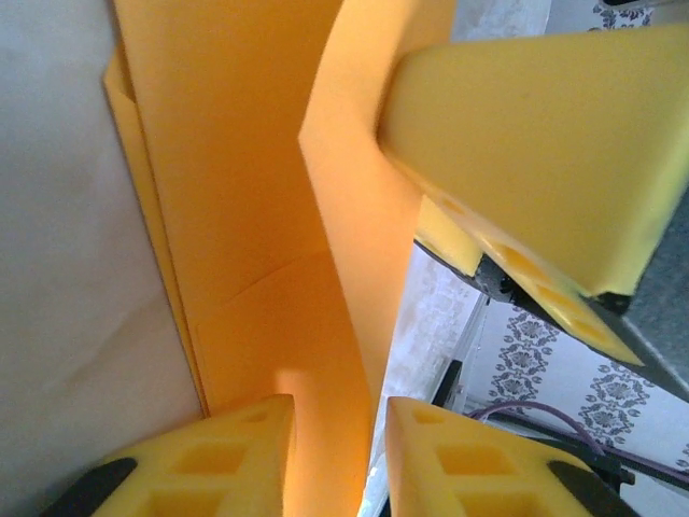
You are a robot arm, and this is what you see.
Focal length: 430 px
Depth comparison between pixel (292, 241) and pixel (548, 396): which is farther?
pixel (548, 396)
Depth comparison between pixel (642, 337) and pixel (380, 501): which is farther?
pixel (380, 501)
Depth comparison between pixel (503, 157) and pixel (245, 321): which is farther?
pixel (245, 321)
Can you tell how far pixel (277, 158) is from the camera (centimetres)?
7.5
